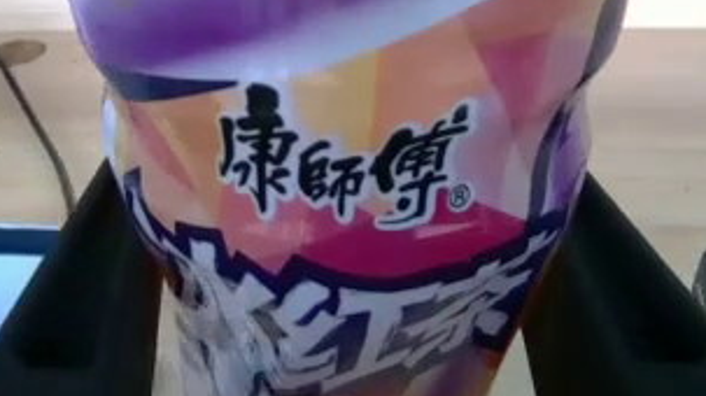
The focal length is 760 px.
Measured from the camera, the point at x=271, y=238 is 3.1 in away.
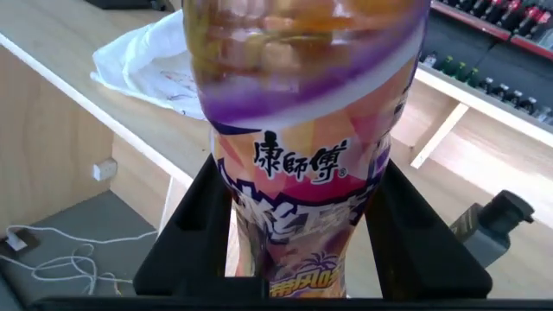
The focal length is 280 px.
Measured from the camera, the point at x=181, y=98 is 18.6 in away.
